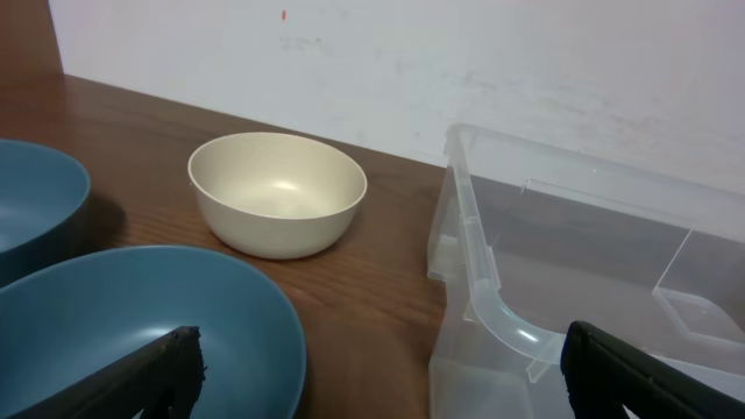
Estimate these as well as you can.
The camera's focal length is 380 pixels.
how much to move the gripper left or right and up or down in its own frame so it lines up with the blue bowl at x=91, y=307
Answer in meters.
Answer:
Left 0.182 meters, down 0.090 meters.
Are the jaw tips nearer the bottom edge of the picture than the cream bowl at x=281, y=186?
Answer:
Yes.
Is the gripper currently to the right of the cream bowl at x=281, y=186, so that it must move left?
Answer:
Yes.
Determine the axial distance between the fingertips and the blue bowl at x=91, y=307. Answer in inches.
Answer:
~4.6 inches.
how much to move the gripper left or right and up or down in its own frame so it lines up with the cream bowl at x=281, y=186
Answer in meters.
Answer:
Left 0.109 meters, down 0.096 meters.
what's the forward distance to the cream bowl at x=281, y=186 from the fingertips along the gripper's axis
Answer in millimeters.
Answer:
~335 millimeters.
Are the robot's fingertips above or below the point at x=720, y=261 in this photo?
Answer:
Below.
